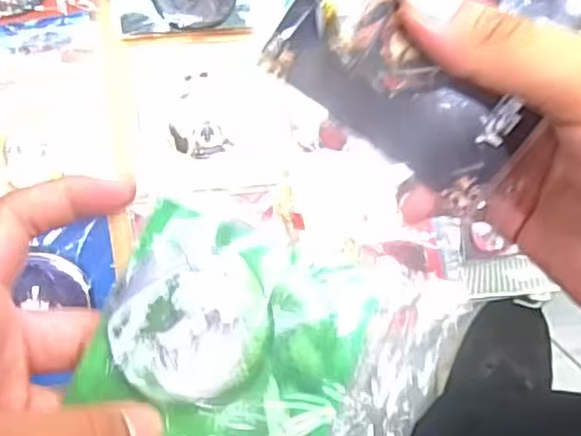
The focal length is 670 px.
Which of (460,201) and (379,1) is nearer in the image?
(379,1)

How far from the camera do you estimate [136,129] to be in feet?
1.361

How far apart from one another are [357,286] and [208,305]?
0.052 metres

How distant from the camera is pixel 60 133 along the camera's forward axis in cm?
39.9

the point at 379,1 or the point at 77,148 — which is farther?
the point at 77,148

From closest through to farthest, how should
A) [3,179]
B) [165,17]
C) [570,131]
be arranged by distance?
[570,131] < [3,179] < [165,17]

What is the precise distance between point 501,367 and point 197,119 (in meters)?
0.428

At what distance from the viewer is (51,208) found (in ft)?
0.784

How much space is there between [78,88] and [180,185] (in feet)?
0.291

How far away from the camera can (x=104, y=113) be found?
41.0cm

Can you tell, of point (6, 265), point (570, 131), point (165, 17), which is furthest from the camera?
point (165, 17)

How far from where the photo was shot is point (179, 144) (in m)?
0.422

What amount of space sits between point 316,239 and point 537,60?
24.5cm

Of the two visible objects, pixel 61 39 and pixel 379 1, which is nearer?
pixel 379 1

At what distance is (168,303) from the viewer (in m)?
0.230

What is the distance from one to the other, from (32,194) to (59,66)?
19.6 centimetres

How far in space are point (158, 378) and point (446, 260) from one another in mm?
279

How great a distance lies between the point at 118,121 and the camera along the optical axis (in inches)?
16.19

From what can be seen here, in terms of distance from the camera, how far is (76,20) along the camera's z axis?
1.350 ft

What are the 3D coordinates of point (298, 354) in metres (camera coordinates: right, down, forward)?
(0.002, 0.046, 0.227)

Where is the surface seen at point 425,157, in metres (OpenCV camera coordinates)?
(0.045, -0.020, 0.234)

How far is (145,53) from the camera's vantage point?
0.421 metres

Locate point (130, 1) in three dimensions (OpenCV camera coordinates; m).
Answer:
(-0.103, -0.140, 0.420)
